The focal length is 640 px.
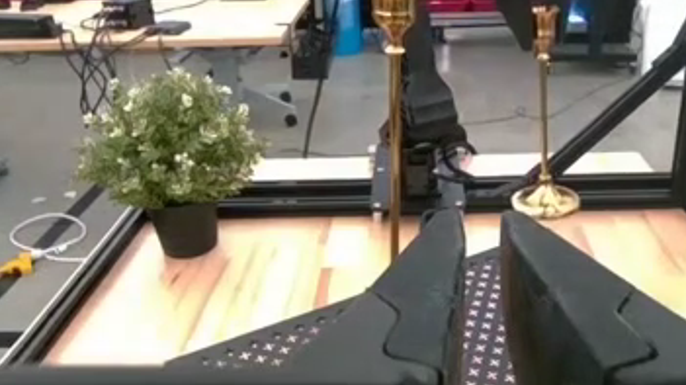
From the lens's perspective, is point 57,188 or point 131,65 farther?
point 57,188

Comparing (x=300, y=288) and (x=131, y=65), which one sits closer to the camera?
(x=300, y=288)

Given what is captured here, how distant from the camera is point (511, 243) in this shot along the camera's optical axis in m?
0.093

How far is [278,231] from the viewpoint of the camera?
0.828m

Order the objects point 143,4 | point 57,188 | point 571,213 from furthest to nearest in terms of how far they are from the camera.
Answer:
point 57,188 > point 143,4 > point 571,213

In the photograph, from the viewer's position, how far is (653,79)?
2.493ft

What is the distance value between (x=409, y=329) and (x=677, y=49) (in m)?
0.816

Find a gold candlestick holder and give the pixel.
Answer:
(542,112)

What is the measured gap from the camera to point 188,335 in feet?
2.178

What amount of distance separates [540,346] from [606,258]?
2.305 feet

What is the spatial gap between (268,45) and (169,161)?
1578 millimetres

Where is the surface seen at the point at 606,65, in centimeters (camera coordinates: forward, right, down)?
(418.0, 184.7, -88.5)

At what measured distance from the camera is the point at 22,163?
129.26 inches

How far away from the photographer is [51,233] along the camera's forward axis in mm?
2664

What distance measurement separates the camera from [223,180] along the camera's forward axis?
729 mm

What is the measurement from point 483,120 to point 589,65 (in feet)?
4.359

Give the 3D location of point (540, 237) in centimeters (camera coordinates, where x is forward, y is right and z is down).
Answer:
(9.1, 2.9, 0.7)

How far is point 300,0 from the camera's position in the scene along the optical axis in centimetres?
272.9
